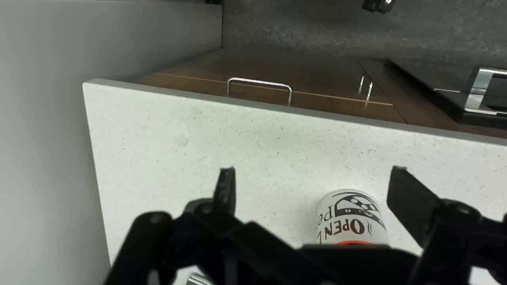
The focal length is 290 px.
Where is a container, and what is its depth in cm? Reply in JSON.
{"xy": [350, 217], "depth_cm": 32.6}
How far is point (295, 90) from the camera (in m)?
0.550
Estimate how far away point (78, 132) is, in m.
0.479
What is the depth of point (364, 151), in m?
0.355
